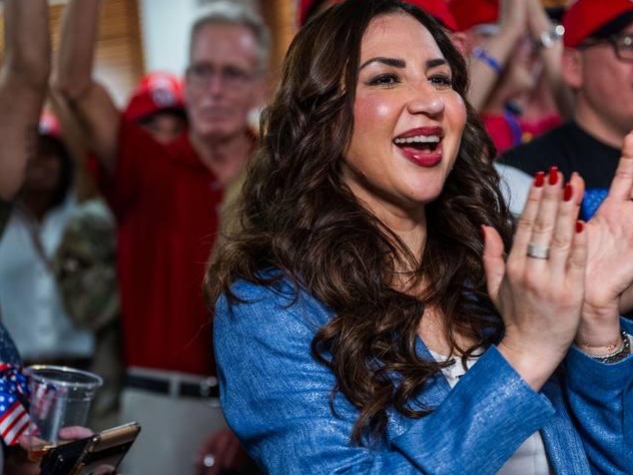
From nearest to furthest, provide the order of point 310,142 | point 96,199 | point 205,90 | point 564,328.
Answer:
point 564,328
point 310,142
point 205,90
point 96,199

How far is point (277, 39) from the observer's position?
27.1 ft

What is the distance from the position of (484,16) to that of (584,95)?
46.2 inches

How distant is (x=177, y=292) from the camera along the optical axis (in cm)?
288

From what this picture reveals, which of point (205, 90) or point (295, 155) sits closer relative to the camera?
point (295, 155)

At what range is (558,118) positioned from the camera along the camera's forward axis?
3.87 metres

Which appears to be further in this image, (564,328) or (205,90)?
(205,90)

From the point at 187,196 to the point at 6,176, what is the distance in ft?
1.82

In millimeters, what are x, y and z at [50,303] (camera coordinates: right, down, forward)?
(-1023, 252, 3938)

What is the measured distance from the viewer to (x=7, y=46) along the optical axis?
102 inches

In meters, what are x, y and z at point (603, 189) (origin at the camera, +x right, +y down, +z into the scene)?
(0.64, -0.11, 2.36)

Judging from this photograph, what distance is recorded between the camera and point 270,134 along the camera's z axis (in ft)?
5.32

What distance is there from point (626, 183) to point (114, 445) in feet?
3.03

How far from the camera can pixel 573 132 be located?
253 centimetres

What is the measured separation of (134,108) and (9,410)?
9.23 feet

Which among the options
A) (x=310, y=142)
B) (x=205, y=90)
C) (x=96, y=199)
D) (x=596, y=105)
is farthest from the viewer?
(x=96, y=199)

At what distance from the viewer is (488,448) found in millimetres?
1206

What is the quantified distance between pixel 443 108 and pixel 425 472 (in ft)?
1.72

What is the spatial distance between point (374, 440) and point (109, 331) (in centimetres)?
255

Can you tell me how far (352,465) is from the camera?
1.27 m

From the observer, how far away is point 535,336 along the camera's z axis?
1223mm

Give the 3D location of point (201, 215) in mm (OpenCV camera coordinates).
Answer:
(-328, -62, 2952)
